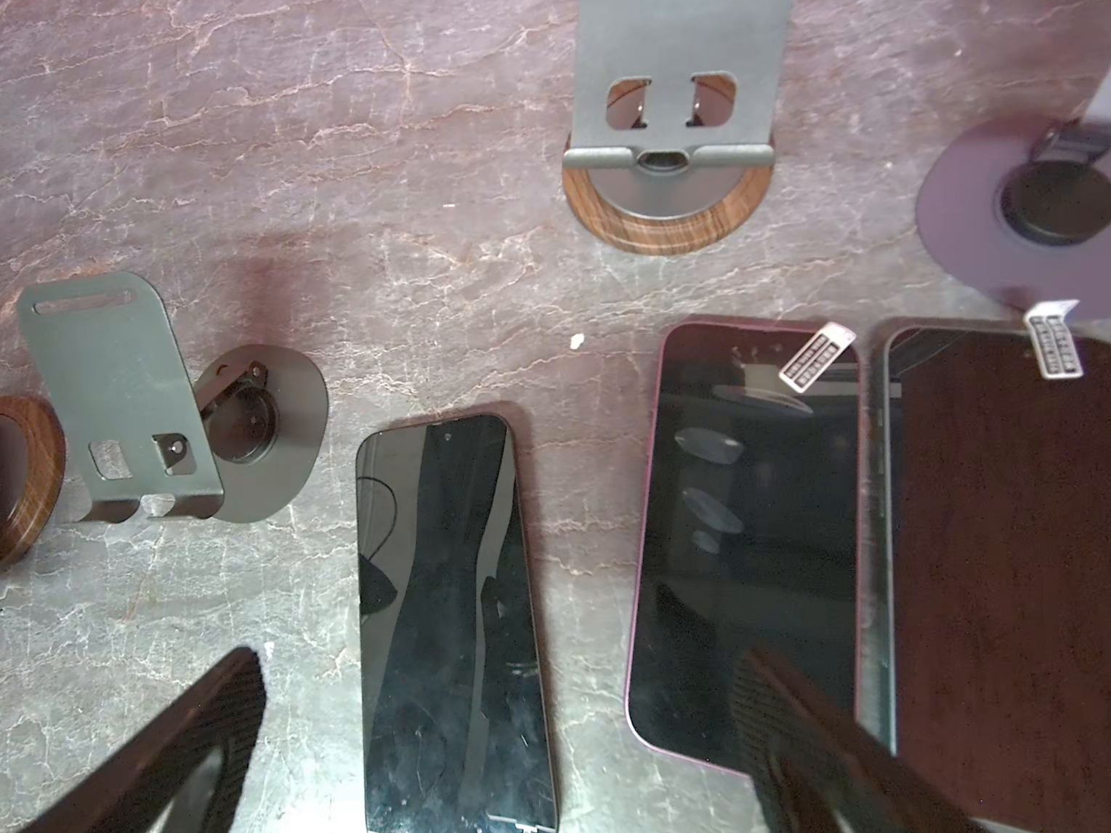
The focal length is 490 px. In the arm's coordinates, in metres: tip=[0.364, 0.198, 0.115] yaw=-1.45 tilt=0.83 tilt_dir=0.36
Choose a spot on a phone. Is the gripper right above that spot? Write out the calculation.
Phone: pixel (458, 769)
Spot straight below the gripper: (554, 629)
Offset right in the image ~ -0.037 m
Offset up in the image ~ -0.044 m
Image right, in the arm's axes = (cos(yaw), sin(yaw)) = (cos(-1.45), sin(-1.45)) = (0.121, -0.993)
Image up, in the arm's axes = (-sin(yaw), cos(yaw)) = (0.993, 0.121)
Move = offset right * image right + offset up * image up = -0.037 * (0.121, -0.993) + (-0.044) * (0.993, 0.121) = (-0.048, 0.031) m
New position = tip + move = (0.364, 0.198) + (-0.048, 0.031) = (0.316, 0.229) m
Distance to move = sqrt((-0.048)**2 + 0.031**2) = 0.057 m
Lined up (within 0.02 m)? 0.057 >= 0.02, so no
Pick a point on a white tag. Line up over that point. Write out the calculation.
White tag: pixel (831, 339)
Spot straight below the gripper: (554, 629)
Offset right in the image ~ 0.110 m
Offset up in the image ~ 0.096 m
Image right, in the arm's axes = (cos(yaw), sin(yaw)) = (cos(-1.45), sin(-1.45)) = (0.121, -0.993)
Image up, in the arm's axes = (-sin(yaw), cos(yaw)) = (0.993, 0.121)
Move = offset right * image right + offset up * image up = 0.110 * (0.121, -0.993) + 0.096 * (0.993, 0.121) = (0.109, -0.098) m
New position = tip + move = (0.364, 0.198) + (0.109, -0.098) = (0.473, 0.100) m
Distance to move = sqrt(0.109**2 + (-0.098)**2) = 0.147 m
Lined up already (within 0.02 m)? 0.147 >= 0.02, so no
